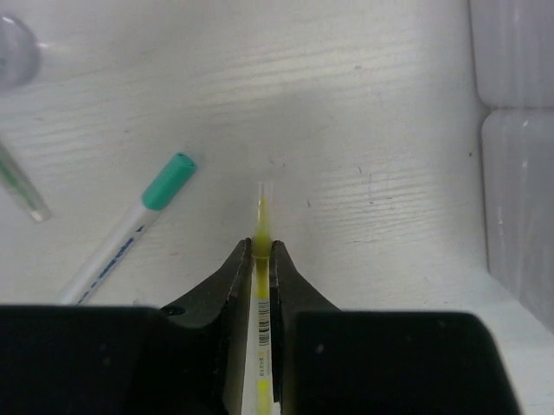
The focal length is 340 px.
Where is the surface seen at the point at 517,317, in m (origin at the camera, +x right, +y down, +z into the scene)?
(0.134, 0.059, 0.188)

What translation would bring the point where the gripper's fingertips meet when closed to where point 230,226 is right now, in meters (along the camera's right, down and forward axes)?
(-0.018, -0.009, 0.029)

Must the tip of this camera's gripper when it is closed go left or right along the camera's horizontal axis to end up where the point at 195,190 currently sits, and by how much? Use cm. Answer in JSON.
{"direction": "left", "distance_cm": 3.6}

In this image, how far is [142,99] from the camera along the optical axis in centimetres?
16.2

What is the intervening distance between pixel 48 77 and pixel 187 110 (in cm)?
6.8

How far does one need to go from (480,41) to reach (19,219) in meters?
0.24

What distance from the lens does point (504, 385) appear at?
3.0cm

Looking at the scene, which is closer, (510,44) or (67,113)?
(510,44)

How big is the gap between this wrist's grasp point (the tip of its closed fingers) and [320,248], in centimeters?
4.2

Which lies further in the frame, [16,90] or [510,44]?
[16,90]

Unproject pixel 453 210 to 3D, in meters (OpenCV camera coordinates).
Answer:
(0.089, -0.001, 0.171)

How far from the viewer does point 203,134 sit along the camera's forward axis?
0.542 feet

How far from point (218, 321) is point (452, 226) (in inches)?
5.80

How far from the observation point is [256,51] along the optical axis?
0.505 ft

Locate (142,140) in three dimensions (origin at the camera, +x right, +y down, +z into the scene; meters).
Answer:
(-0.067, -0.036, 0.167)

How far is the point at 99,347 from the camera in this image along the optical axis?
0.105 ft

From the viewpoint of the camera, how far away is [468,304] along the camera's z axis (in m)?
0.19

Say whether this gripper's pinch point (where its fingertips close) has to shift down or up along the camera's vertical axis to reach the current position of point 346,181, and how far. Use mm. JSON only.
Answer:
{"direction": "up", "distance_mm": 32}

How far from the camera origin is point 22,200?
178mm

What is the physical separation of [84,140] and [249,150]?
83mm

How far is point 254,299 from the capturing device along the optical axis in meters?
0.17

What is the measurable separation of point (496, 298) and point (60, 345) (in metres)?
0.21

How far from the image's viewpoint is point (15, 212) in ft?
0.59

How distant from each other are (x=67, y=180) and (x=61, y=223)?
25 millimetres
